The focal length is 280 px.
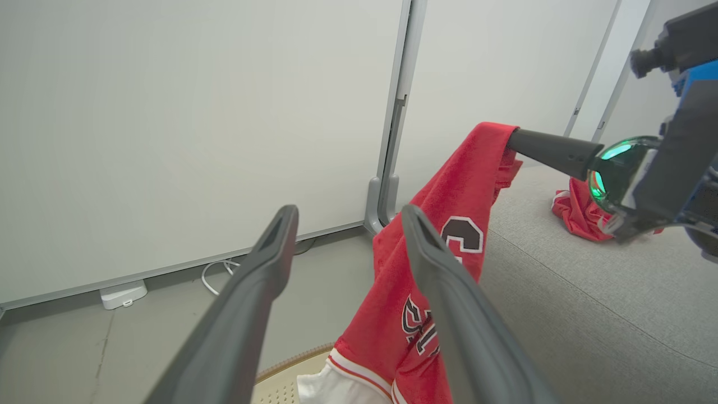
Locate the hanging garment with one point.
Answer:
(443, 225)

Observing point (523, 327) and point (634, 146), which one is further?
point (523, 327)

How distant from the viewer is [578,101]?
4.339 feet

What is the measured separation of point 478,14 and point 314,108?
0.578m

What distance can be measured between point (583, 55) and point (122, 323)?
6.150ft

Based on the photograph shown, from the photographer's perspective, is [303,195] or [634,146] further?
[303,195]

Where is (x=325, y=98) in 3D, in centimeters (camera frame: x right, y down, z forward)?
(-8.7, -24.4, 69.2)

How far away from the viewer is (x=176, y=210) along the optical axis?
0.627 meters

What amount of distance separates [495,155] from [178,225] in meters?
0.703

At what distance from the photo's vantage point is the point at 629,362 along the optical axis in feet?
1.020

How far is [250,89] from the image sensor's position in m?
0.594

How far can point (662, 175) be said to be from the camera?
0.386 ft

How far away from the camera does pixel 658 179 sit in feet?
0.389

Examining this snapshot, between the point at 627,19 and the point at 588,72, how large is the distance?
237mm

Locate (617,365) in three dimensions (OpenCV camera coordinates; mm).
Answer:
(319, 212, 318)

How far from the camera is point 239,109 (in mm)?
601

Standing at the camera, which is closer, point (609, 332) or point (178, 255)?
point (609, 332)

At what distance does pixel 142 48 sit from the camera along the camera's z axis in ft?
1.547
